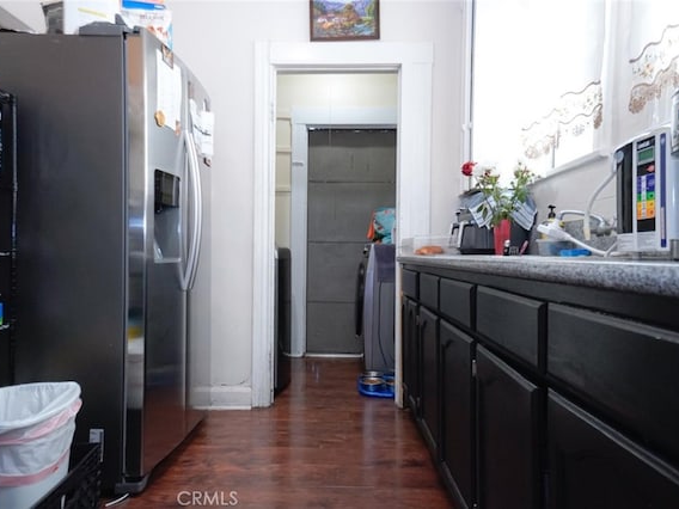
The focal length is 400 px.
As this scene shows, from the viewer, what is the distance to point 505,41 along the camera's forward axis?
2209mm

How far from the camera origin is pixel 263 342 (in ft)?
8.14

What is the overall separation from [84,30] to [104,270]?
0.91m

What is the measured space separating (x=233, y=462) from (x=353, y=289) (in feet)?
7.10

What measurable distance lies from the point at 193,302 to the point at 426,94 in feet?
6.05

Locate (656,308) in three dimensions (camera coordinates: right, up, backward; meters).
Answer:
(0.37, -0.06, -0.49)

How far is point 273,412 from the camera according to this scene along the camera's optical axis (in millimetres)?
2361

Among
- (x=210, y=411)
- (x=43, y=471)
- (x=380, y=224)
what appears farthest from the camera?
(x=380, y=224)

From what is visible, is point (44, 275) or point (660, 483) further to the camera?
point (44, 275)

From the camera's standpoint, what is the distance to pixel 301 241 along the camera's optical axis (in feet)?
11.9

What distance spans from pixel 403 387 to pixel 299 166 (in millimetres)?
2128

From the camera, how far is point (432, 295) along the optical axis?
163 centimetres

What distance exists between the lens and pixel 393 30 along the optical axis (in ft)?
8.22

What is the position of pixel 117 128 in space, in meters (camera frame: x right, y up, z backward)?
(-0.83, 0.47, -1.48)

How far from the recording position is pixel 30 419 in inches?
43.1

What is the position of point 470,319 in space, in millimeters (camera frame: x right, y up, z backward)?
(373, -186, -1168)

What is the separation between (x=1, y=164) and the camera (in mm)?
1386

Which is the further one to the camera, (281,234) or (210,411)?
(281,234)

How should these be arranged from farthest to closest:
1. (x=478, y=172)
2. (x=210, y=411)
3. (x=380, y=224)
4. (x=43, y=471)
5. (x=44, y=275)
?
(x=380, y=224), (x=210, y=411), (x=478, y=172), (x=44, y=275), (x=43, y=471)

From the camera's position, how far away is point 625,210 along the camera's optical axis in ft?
3.17

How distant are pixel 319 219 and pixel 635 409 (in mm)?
3348

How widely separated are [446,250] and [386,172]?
1714mm

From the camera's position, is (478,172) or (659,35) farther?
(478,172)
